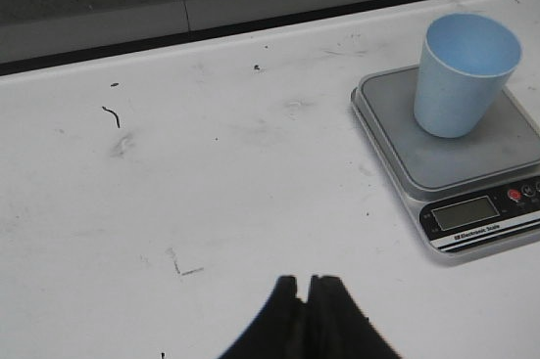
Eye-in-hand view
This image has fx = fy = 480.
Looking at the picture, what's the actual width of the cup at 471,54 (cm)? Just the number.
6.7

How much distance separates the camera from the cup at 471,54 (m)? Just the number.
0.414

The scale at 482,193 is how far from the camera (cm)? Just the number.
41.6

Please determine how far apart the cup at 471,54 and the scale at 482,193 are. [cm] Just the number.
11.9

